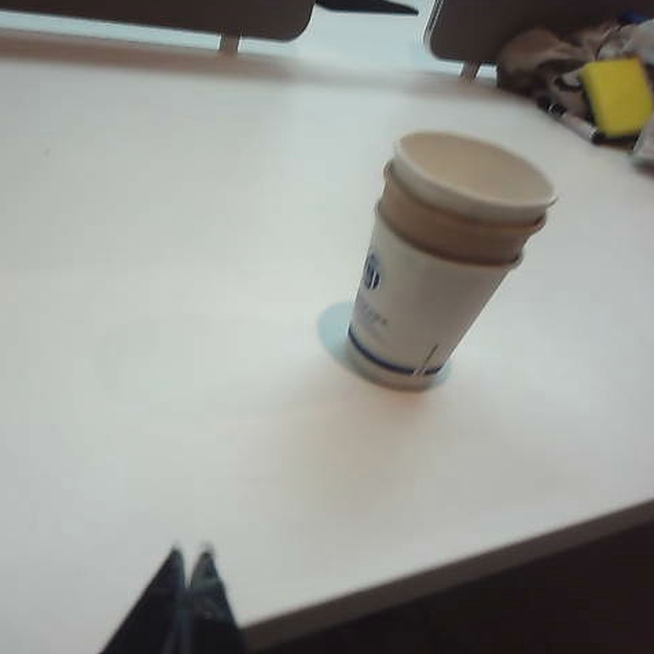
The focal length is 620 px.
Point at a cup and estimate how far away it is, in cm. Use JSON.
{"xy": [459, 210], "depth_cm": 25.9}
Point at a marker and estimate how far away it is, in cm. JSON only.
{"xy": [574, 124], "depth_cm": 84.4}
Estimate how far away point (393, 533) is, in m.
0.257
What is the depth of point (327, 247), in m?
0.441
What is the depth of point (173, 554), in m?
0.229
